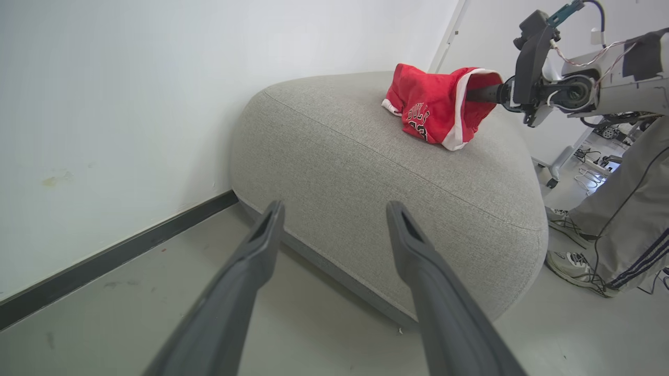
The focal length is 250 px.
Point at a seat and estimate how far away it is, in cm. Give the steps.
Position in the image: (366, 157)
Opposite edges: (265, 89), (536, 278)
Span in the image = √((536 − 265)² + (278 − 89)²) = 330 px
True span ≈ 52.1 cm
Depth = focal length × true span / span in the image = 250 × 52.1 / 330 = 39.5 cm
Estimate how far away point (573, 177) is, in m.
1.879
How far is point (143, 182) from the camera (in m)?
0.416
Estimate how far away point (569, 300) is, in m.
0.748
